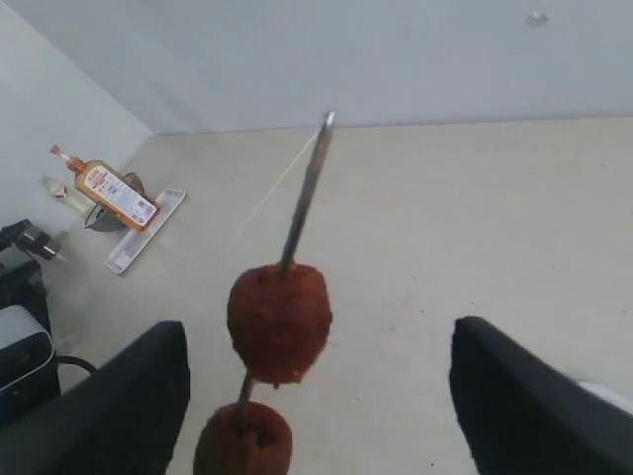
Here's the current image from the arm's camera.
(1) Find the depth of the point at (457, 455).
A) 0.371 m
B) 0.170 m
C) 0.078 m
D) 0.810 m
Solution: A)
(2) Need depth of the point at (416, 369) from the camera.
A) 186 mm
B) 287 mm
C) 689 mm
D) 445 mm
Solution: D)
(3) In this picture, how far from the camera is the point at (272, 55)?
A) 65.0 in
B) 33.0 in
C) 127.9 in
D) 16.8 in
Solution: B)
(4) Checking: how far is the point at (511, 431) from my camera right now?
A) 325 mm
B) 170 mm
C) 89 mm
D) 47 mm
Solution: C)
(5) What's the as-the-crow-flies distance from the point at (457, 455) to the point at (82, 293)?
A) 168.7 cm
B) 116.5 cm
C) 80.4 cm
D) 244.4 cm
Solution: B)
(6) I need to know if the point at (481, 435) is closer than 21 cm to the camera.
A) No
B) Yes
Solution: B)
